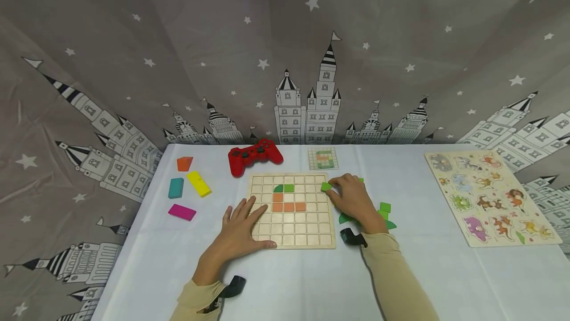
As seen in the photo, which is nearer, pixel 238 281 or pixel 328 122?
pixel 238 281

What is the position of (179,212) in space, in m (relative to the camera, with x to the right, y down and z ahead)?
(-0.289, 0.145, 0.539)

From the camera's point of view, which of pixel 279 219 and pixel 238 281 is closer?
pixel 238 281

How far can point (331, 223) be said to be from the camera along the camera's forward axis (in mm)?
536

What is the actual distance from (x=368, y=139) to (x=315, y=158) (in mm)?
219

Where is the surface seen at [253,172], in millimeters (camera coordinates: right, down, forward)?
(-119, 38, 619)

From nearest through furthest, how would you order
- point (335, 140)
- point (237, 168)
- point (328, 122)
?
1. point (237, 168)
2. point (328, 122)
3. point (335, 140)

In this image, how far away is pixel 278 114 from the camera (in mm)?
633

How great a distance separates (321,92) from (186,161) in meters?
0.439

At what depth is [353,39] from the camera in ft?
1.396

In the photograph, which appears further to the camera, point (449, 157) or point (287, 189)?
point (449, 157)

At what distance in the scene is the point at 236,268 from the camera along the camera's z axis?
0.469 m

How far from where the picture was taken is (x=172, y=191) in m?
0.576

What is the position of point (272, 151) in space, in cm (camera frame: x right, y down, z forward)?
(-6.3, -3.0, 62.8)

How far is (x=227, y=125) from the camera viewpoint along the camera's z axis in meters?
0.631

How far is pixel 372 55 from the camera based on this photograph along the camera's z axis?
0.461m

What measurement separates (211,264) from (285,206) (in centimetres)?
21.8

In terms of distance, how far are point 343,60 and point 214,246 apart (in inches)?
20.61

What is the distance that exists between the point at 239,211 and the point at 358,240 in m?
0.292

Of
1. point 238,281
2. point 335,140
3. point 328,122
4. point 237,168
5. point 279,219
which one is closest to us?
point 238,281

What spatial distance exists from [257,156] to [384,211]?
0.381 metres

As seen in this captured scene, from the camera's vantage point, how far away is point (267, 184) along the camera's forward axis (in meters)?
0.594

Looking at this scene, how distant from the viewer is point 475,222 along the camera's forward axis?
532mm
